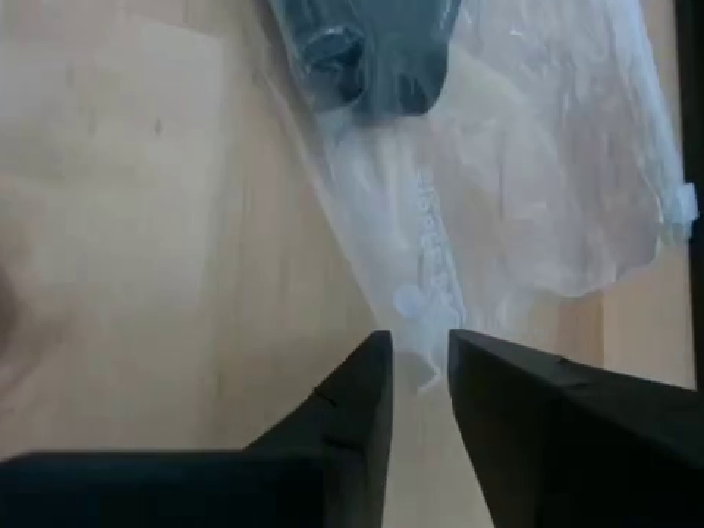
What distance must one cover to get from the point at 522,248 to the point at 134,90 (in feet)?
0.381

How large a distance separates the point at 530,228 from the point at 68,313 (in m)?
0.129

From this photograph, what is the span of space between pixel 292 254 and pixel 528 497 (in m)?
0.075

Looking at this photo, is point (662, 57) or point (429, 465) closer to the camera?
point (429, 465)

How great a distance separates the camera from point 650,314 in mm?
174

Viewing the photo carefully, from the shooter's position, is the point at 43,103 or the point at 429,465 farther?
the point at 429,465

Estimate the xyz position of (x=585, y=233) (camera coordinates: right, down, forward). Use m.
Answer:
(0.082, -0.010, 0.162)

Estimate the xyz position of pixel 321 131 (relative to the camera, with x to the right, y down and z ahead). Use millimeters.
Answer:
(-8, -35, 125)

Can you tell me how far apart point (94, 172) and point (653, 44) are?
21.6 cm

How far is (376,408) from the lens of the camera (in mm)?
68

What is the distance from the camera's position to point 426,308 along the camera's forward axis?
13.2 centimetres

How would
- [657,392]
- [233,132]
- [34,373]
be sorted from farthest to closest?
1. [233,132]
2. [34,373]
3. [657,392]

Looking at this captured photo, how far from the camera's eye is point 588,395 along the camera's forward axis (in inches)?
2.54

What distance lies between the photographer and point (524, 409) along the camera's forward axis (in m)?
0.066

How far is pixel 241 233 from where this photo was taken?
4.47 inches

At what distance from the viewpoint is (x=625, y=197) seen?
17.2cm

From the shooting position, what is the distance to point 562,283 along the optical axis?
0.155m
